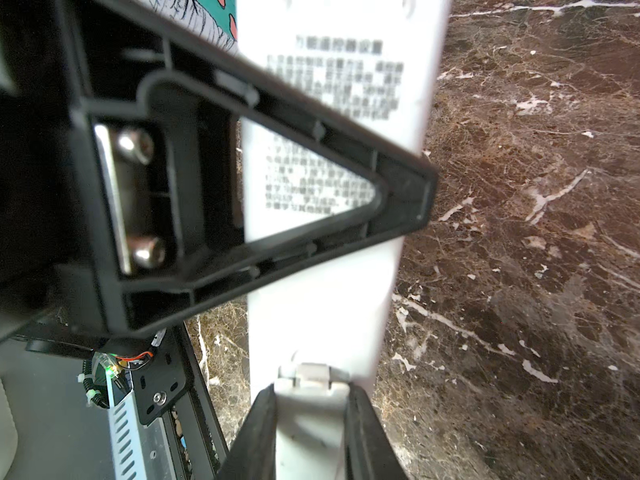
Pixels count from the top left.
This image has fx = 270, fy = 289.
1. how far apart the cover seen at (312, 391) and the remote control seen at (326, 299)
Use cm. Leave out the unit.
2.9
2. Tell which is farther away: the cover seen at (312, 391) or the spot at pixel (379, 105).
cover seen at (312, 391)
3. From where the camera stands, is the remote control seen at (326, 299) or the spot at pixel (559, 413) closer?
remote control seen at (326, 299)
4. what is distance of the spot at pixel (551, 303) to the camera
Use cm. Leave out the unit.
22.2
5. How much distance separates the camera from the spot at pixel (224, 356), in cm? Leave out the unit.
30.0
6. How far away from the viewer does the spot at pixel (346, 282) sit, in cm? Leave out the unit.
8.3
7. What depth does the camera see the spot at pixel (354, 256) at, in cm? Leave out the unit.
8.1
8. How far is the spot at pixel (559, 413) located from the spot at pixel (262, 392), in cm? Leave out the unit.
22.4
